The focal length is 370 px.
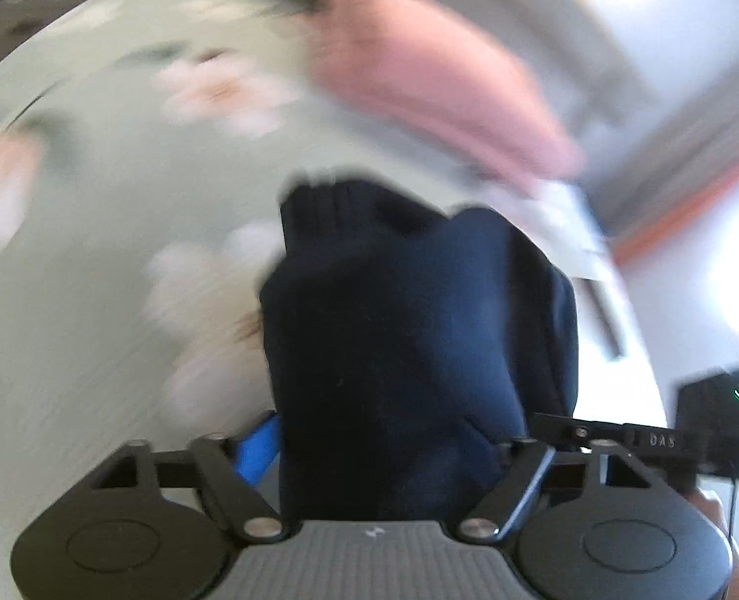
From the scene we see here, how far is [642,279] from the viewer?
152.8 cm

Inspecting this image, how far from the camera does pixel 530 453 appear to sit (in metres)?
0.084

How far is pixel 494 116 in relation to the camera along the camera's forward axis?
2.054 feet

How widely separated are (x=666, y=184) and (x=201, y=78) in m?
2.001

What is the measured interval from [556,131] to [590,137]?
87.1 cm

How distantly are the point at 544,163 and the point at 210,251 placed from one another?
75.9 centimetres

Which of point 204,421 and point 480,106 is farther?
point 480,106

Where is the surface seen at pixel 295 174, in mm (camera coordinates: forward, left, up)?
(417, 88, 150)

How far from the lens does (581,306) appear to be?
767 millimetres

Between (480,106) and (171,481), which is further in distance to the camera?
(480,106)

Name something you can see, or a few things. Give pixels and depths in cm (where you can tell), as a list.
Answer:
- navy garment [415, 336]
- bed [79, 287]: 21.9 cm
- pink folded bedding [441, 95]: 58.0 cm

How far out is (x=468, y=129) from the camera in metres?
0.674

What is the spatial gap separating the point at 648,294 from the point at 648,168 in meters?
0.680

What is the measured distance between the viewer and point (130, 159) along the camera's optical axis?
0.293 m

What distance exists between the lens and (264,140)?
1.372ft

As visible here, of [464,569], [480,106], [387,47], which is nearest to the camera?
[464,569]

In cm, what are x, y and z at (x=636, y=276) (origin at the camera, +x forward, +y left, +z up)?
(155.7, -139.3, 15.5)

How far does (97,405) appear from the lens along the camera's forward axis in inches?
7.62
